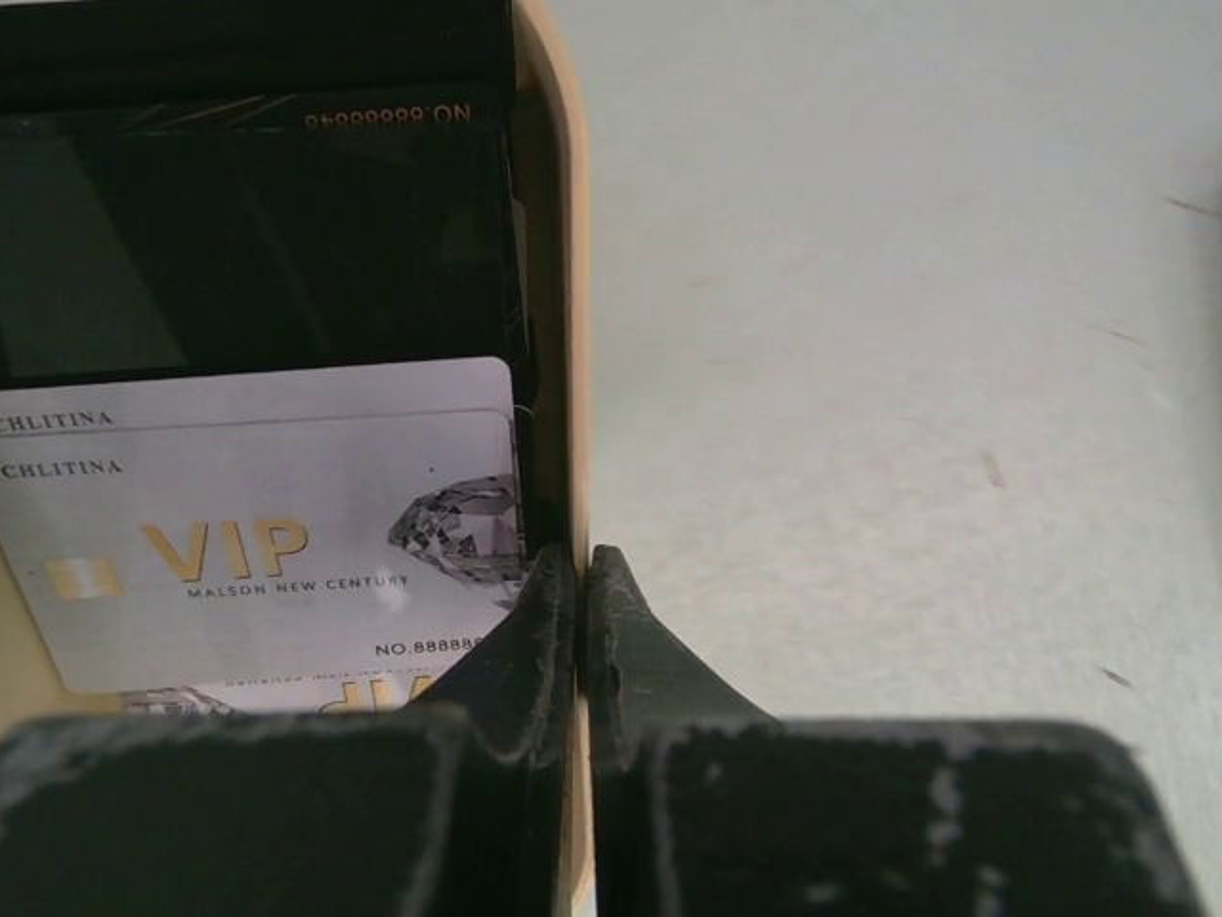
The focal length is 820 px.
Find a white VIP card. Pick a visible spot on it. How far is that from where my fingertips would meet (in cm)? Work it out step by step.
Where the fingertips would meet: pixel (585, 559), depth: about 14.9 cm
White VIP card: pixel (237, 553), depth: about 14.9 cm
Forward = object depth - fingertip depth = 14.9 - 14.9 = 0.0 cm
Right of the fingertips: about -6.3 cm
Down from the fingertips: about -0.1 cm
Total distance = sqrt(forward^2 + right^2 + down^2) = sqrt(0.0^2 + (-6.3)^2 + (-0.1)^2) = 6.3 cm
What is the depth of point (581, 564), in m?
0.135
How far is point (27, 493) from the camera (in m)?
0.143
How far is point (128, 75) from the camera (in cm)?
12.9
